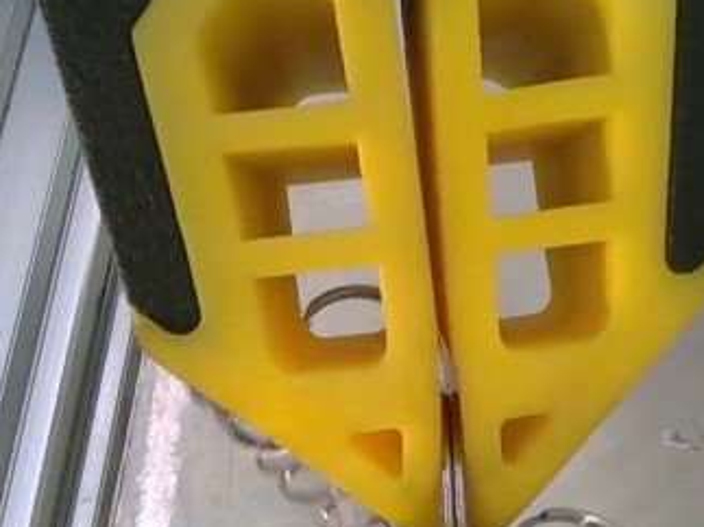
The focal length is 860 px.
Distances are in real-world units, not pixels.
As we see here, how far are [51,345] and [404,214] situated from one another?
22.7 centimetres

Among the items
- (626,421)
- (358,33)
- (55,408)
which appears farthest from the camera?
(55,408)

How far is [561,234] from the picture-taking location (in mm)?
74

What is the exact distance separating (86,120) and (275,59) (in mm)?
18

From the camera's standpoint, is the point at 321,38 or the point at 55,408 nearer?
the point at 321,38

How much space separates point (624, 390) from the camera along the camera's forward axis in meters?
0.08

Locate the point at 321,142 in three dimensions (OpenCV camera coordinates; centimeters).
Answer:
(-0.2, -1.0, 7.1)

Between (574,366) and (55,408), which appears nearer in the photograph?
(574,366)

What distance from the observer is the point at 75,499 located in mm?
261

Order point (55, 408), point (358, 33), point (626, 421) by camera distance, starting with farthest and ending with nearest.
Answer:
point (55, 408) → point (626, 421) → point (358, 33)

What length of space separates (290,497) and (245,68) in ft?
0.65

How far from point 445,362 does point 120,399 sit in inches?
8.08

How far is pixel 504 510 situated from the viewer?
3.32 inches

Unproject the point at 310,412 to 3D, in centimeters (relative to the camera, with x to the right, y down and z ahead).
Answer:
(-0.4, 1.4, 8.0)

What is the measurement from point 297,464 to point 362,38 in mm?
204

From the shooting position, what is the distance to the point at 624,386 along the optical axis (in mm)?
80

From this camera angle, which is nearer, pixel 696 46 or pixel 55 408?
pixel 696 46

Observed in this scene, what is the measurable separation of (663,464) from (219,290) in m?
0.20

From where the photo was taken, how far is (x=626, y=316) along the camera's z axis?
0.252 feet

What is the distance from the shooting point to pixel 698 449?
244mm

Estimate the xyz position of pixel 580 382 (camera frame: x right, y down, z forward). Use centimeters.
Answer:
(2.2, 1.1, 7.9)

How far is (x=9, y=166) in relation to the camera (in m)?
0.29

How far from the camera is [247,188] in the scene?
75mm
